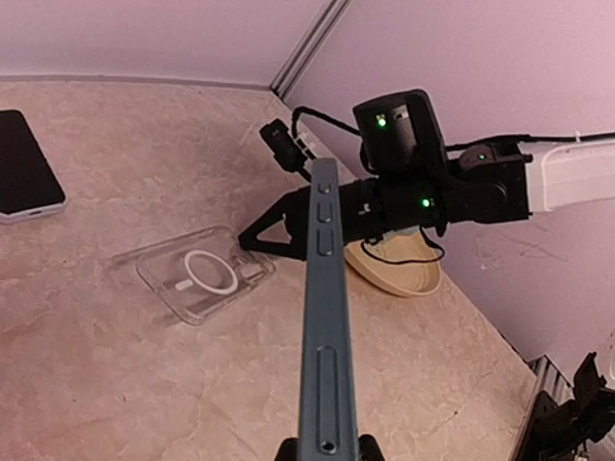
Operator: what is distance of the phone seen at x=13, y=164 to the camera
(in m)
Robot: Close to 0.352 m.
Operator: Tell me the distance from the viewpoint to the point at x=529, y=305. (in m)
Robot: Its depth is about 0.701 m.
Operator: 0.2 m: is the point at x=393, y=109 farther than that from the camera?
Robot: Yes
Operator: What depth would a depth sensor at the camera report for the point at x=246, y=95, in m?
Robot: Somewhere near 0.760 m.
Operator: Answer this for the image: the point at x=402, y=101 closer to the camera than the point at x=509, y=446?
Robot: Yes
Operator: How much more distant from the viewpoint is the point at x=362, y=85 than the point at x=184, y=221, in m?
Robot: It's 0.366 m farther away.
